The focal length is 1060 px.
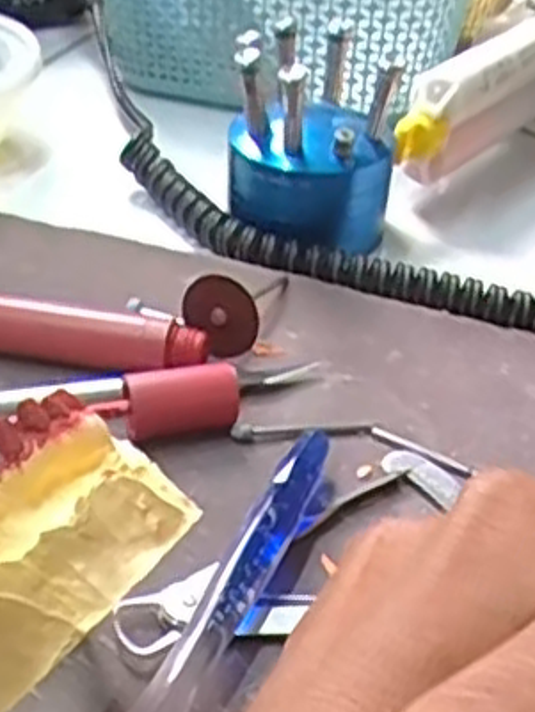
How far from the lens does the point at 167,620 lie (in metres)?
0.235

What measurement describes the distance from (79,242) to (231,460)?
0.125 metres

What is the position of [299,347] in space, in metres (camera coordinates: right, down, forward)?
(0.010, -0.003, 0.330)

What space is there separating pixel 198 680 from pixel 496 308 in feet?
0.554

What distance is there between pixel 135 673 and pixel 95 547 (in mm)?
78

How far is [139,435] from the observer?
0.286m

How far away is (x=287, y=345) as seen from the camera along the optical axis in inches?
12.99

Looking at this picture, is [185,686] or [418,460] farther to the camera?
[418,460]

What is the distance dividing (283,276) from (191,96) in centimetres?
15.7

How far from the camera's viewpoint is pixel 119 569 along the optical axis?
0.524 feet

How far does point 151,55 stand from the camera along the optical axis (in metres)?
0.474

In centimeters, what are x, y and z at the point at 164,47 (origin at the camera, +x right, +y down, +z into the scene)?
(-4.5, -13.5, 46.9)

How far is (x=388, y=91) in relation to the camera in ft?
1.170

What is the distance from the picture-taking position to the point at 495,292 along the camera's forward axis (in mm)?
337

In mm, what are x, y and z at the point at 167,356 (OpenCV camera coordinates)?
(-29, 0, 303)

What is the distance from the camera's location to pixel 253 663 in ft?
0.757

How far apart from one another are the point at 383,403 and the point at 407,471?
0.034 m

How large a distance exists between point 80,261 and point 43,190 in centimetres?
6.6

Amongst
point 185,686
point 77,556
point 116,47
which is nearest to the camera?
point 77,556

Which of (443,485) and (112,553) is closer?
(112,553)

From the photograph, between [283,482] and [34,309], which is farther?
[34,309]

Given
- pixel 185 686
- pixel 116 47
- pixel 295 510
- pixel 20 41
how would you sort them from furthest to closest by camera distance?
pixel 116 47 > pixel 20 41 > pixel 295 510 > pixel 185 686

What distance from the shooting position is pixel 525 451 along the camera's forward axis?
29.7 centimetres
